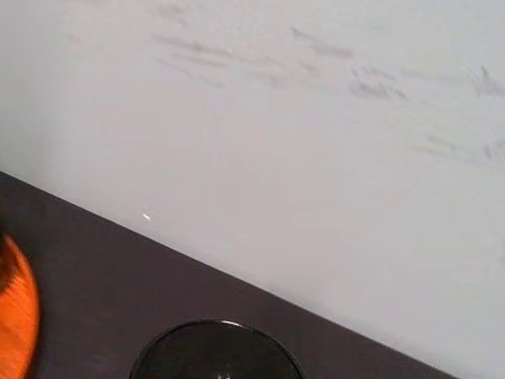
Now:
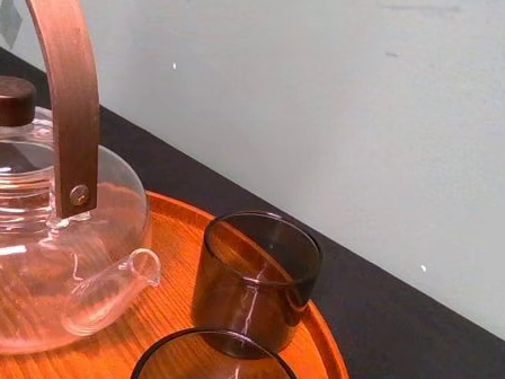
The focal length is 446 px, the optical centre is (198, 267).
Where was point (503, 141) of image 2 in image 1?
[165, 108]
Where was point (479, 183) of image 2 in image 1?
[161, 144]
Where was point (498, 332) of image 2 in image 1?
[208, 264]
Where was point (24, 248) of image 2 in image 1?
out of view
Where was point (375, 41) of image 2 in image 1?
[60, 30]
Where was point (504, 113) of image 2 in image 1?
[159, 85]
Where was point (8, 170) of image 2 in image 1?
out of view
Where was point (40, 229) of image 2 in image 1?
out of view
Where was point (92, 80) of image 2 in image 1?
out of view
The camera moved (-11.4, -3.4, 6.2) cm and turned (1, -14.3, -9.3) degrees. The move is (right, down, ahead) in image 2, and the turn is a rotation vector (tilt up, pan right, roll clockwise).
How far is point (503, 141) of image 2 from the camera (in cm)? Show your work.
In image 1: (165, 108)
Lens distortion: small
Corrected for the turn = (165, 108) rotated by (-1, 14.3, 9.3) degrees = (303, 119)
Shift in x = 303 - 503 = -200 px
Pixels from centre = 303 - 198 = 105 px
Depth = (focal length * move right - pixels from centre * move ahead) / shift = (446 * (-11.4) - 105 * 6.2) / (-200) = (-5084.4 - 651) / (-200) = -5735.4 / (-200) = 28.7 cm
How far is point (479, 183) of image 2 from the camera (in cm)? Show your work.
In image 1: (161, 144)
Lens distortion: small
Corrected for the turn = (161, 144) rotated by (-1, 14.3, 9.3) degrees = (293, 155)
Shift in x = 293 - 479 = -186 px
Pixels from centre = 293 - 198 = 95 px
Depth = (focal length * move right - pixels from centre * move ahead) / shift = (446 * (-11.4) - 95 * 6.2) / (-186) = (-5084.4 - 589) / (-186) = -5673.4 / (-186) = 30.5 cm
